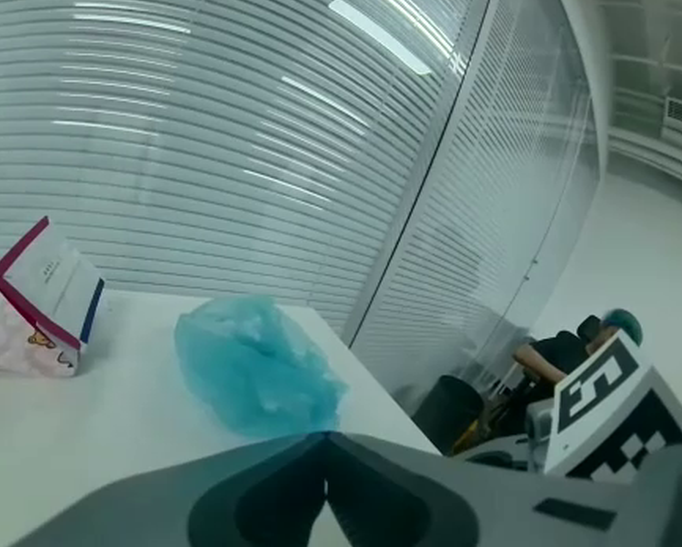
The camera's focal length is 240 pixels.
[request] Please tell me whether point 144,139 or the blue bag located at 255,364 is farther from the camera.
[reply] point 144,139
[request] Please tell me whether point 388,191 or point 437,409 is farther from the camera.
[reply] point 437,409
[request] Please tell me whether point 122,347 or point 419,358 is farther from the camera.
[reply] point 419,358
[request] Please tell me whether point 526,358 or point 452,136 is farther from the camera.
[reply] point 526,358
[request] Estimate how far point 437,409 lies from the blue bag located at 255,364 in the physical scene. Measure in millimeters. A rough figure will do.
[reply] 834mm
